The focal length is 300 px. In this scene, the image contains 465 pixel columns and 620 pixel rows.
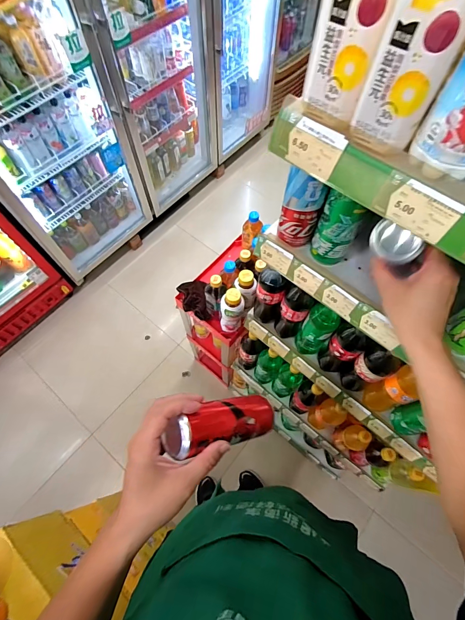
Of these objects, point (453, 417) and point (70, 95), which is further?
point (70, 95)

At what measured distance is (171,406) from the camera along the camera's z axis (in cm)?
32.5

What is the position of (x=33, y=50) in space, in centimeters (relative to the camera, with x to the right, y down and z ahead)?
(-71.4, -92.9, 108.4)

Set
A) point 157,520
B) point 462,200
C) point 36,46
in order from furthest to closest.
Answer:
point 36,46, point 157,520, point 462,200

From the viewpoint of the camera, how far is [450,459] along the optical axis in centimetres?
32.4

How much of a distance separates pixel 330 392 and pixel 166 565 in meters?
0.485

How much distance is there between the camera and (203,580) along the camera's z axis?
12.92 inches

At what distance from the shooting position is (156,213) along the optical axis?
6.312 feet

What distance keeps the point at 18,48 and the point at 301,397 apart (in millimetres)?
1496

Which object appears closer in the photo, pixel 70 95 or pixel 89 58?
pixel 89 58

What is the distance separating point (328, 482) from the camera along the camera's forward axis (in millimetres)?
1453

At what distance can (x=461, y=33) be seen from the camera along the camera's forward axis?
20.5 cm

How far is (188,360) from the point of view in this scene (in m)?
1.656

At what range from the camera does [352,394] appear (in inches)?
27.66

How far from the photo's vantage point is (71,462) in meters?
1.493

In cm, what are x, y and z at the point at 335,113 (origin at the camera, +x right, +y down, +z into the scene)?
(9.9, -19.0, 29.2)

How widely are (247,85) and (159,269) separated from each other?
1547 millimetres

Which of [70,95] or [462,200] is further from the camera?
[70,95]

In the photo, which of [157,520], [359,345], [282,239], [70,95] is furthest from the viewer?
[70,95]

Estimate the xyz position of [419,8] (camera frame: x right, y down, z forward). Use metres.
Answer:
(0.126, -0.203, 0.204)

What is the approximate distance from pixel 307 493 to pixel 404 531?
0.410 metres

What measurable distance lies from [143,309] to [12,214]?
86.3 cm

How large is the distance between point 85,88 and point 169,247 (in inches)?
36.14
